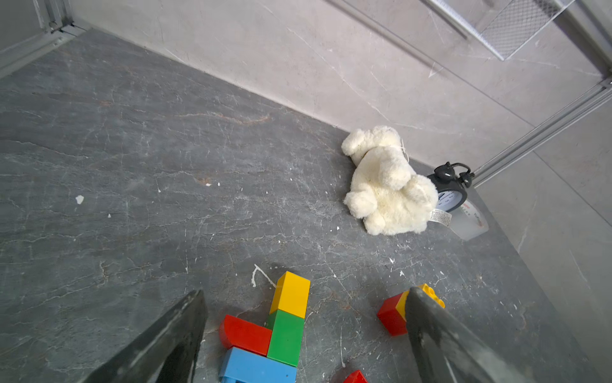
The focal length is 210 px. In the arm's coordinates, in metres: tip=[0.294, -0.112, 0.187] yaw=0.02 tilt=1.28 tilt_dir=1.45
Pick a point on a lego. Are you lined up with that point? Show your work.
Lego: pixel (241, 334)
Where the gripper would land if lowered vertically: (236, 356)
Gap right in the picture ~ 0.000 m
Gap up in the picture ~ 0.016 m
Picture right, in the arm's axes = (cos(yaw), sin(yaw)) = (cos(0.02), sin(0.02)) = (1.000, 0.020)
Picture up, in the arm's axes = (-sin(yaw), cos(yaw)) = (-0.020, 1.000)
Move = gap right * picture right + gap up * picture up = 0.000 * (1.000, 0.020) + 0.016 * (-0.020, 1.000) = (0.000, 0.016) m
Goal = tip + move = (0.294, -0.112) + (0.000, 0.016) = (0.294, -0.096) m
Distance to move = sqrt(0.000**2 + 0.016**2) = 0.016 m
Lined up (within 0.02 m)? 0.016 < 0.02, so yes
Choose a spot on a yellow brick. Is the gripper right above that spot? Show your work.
Yellow brick: pixel (290, 299)
Where the gripper would land if lowered vertically: (236, 356)
Gap right in the picture ~ 0.046 m
Gap up in the picture ~ 0.049 m
Picture right, in the arm's axes = (cos(yaw), sin(yaw)) = (cos(0.02), sin(0.02)) = (1.000, 0.020)
Picture up, in the arm's axes = (-sin(yaw), cos(yaw)) = (-0.020, 1.000)
Move = gap right * picture right + gap up * picture up = 0.046 * (1.000, 0.020) + 0.049 * (-0.020, 1.000) = (0.045, 0.050) m
Goal = tip + move = (0.294, -0.112) + (0.045, 0.050) = (0.339, -0.062) m
Distance to move = sqrt(0.045**2 + 0.050**2) = 0.067 m
Lined up (within 0.02 m)? 0.067 >= 0.02, so no
